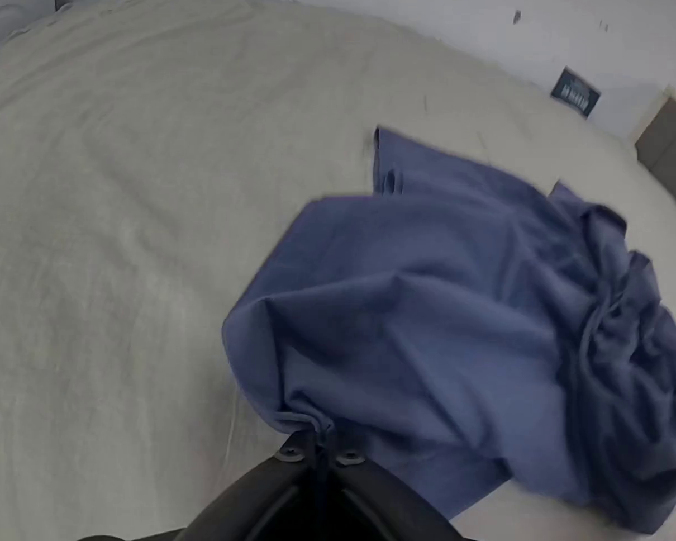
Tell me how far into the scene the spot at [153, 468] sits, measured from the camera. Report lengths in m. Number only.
0.091

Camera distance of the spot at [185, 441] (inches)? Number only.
4.0

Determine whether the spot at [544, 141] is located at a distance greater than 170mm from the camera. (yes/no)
yes

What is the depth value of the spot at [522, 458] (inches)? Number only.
4.9

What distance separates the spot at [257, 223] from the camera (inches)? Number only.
6.5

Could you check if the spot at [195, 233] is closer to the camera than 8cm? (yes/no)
no

